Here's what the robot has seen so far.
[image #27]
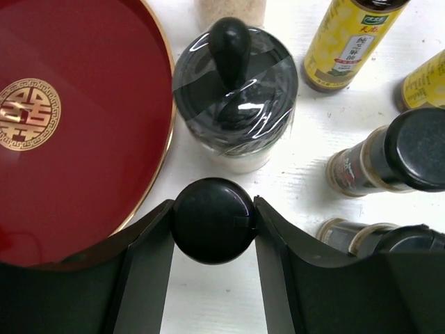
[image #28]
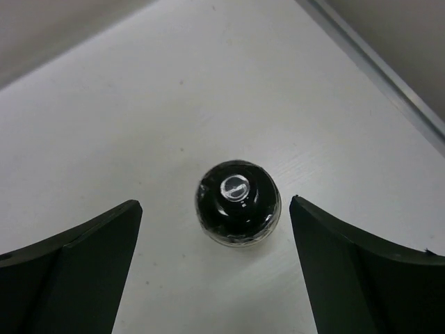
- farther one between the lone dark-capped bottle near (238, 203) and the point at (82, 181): The point at (82, 181)
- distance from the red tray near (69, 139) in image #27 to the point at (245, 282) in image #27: 200 mm
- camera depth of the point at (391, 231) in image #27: 125 mm
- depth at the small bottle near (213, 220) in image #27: 126 mm
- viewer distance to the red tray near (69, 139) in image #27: 248 mm
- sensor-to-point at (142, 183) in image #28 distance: 318 mm
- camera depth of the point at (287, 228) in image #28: 284 mm
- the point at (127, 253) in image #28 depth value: 129 mm
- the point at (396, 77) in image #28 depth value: 324 mm
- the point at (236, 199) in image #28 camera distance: 176 mm
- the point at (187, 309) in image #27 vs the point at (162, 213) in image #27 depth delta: 102 mm
